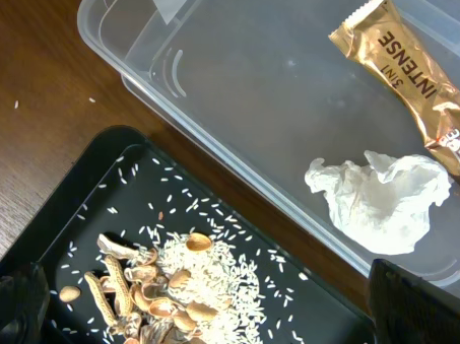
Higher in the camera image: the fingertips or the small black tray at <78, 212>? the small black tray at <78, 212>
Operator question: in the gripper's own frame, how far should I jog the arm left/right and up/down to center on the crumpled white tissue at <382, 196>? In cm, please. right: 10.8 cm, down: 3.6 cm
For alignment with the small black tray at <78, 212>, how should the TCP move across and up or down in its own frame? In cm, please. left: 11.1 cm, down: 8.8 cm
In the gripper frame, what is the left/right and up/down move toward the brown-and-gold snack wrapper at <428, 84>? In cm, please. right: 15.1 cm, up: 2.1 cm
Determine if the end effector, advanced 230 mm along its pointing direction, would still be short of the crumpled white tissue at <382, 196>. no
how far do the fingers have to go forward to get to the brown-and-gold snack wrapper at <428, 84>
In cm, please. roughly 15.6 cm
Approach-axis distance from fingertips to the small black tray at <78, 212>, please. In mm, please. roughly 161 mm
